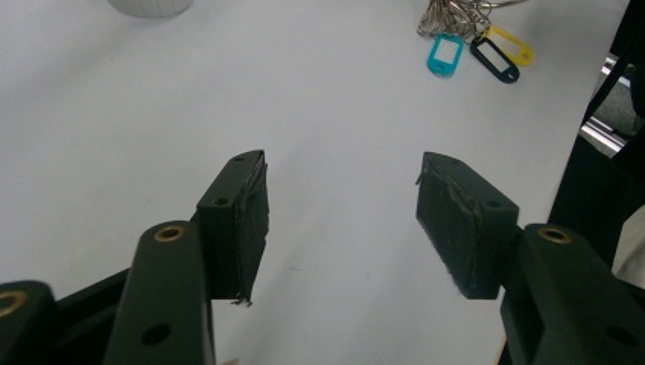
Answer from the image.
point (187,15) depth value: 22.6 centimeters
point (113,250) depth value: 15.6 centimeters
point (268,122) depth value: 20.2 centimeters
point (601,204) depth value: 30.9 centimeters
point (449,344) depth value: 16.6 centimeters
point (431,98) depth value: 23.6 centimeters
